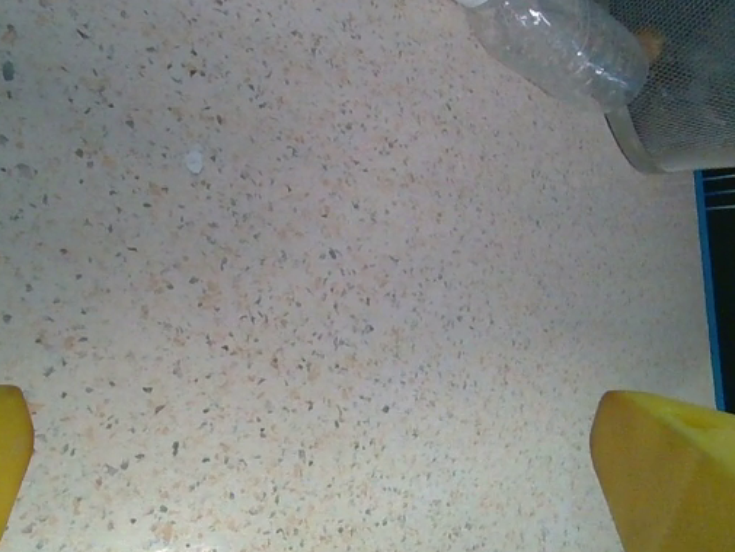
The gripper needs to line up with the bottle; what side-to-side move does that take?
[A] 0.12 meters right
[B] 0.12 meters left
A
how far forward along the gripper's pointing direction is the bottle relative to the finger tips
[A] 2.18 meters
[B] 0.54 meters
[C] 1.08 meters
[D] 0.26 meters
D
